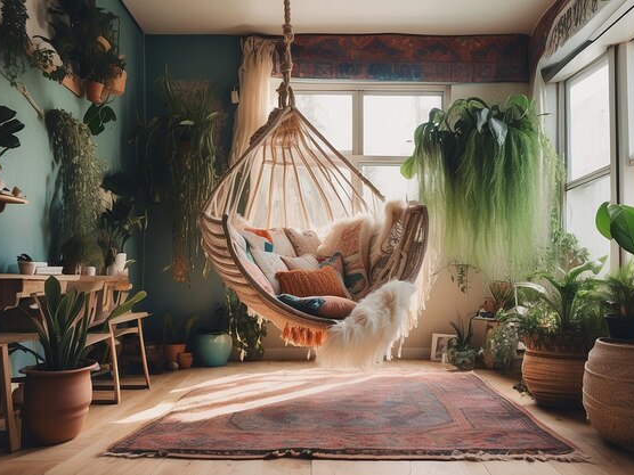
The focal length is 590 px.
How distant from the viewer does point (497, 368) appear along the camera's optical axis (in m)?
3.77

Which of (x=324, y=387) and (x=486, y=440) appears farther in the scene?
(x=324, y=387)

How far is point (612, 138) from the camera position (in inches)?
129

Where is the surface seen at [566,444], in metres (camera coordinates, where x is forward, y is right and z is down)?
(2.06, 0.88, 0.74)

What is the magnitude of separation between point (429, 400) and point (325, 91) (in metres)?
2.60

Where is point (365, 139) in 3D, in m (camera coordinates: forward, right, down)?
(4.49, 0.37, -0.75)

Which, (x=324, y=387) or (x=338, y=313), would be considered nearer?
(x=338, y=313)

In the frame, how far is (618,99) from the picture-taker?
3.27m

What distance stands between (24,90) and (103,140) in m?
1.04

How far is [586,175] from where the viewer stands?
145 inches

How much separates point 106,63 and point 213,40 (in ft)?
4.52

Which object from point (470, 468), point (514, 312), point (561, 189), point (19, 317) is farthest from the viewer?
point (561, 189)

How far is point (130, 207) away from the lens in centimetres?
352

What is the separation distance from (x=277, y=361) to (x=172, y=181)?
1472 millimetres

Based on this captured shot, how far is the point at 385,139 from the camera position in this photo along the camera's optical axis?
14.7 ft

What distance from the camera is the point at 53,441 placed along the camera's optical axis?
2.15 meters

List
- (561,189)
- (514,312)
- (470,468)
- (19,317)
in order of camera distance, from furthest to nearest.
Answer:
(561,189) → (514,312) → (19,317) → (470,468)

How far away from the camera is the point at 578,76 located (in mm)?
3875

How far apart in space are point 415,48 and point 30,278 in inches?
127

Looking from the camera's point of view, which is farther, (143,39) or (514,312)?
(143,39)

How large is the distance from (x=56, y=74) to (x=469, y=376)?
2730 mm

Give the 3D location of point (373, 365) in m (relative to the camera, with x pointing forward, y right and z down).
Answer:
(2.42, 0.23, 0.53)

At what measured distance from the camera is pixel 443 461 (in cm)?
193
